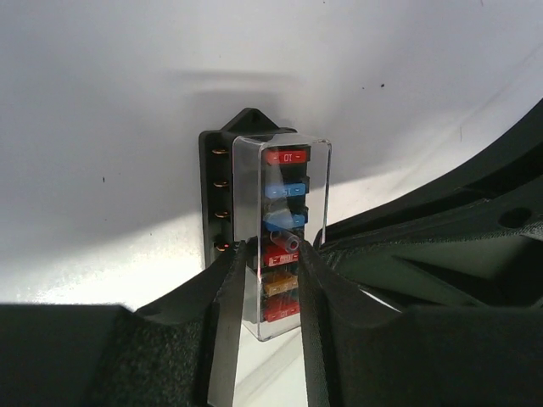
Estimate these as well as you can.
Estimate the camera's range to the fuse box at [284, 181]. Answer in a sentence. It's 0.145 m away.
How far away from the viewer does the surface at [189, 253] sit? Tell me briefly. Around 0.170 m.
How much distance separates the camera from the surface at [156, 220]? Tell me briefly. 0.156 m, roughly.
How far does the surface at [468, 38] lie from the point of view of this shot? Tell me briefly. Estimated at 0.237 m.
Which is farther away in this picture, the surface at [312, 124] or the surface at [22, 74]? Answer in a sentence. The surface at [312, 124] lies farther out.
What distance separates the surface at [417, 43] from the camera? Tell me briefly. About 0.212 m from the camera.
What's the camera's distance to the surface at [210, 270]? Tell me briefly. Looks like 0.106 m.
